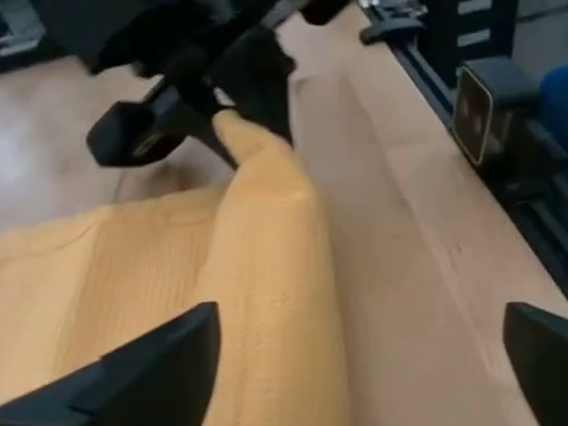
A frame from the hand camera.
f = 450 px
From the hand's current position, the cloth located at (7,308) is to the left.
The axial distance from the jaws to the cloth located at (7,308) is 13.3 cm.
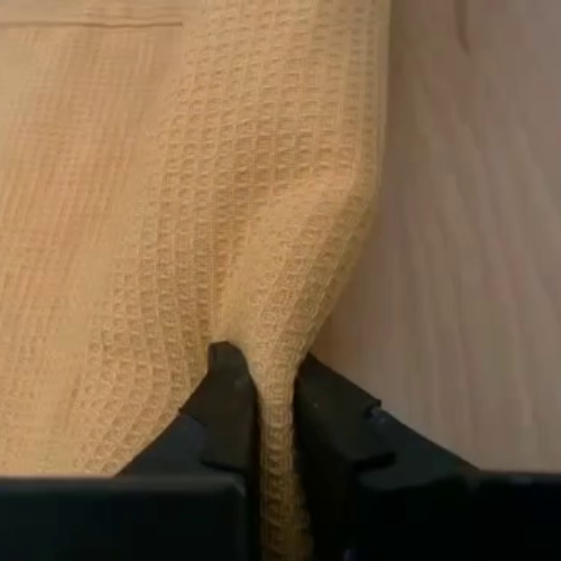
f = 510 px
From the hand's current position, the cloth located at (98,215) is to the left.
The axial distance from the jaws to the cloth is 7.6 cm.
